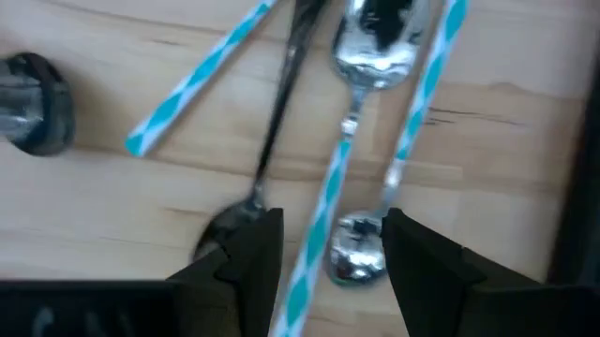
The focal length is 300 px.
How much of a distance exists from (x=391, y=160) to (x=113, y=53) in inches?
6.10

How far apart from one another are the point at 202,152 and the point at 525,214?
174 millimetres

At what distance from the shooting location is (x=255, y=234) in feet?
0.269

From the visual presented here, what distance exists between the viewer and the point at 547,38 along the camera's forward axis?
150mm

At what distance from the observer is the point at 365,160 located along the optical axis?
0.158m

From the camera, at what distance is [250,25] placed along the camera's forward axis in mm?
151

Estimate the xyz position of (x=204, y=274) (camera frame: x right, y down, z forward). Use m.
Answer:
(-0.019, 0.021, 0.061)

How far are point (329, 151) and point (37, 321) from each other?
134mm

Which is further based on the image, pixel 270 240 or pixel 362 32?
pixel 362 32

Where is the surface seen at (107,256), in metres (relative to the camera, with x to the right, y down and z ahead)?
(-0.108, 0.048, 0.169)

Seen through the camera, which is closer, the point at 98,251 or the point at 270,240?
the point at 270,240

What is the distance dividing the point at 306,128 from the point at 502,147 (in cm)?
10.2

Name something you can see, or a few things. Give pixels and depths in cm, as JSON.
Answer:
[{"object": "striped turquoise handle", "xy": [323, 201], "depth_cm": 16.0}, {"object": "black spoon", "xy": [277, 112], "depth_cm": 15.8}, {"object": "silver bowl", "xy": [36, 105], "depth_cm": 13.4}]

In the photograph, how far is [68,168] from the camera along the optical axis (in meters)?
0.164

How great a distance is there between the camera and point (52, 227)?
16.8 cm

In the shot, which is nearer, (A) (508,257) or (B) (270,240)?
(B) (270,240)

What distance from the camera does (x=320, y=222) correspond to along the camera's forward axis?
0.160 metres

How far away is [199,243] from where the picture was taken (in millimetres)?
164
